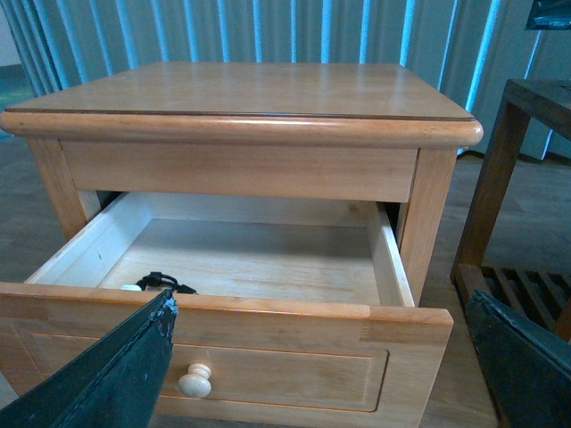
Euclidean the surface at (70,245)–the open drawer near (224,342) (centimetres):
22.0
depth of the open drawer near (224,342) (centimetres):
26.5
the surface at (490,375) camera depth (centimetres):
8.9
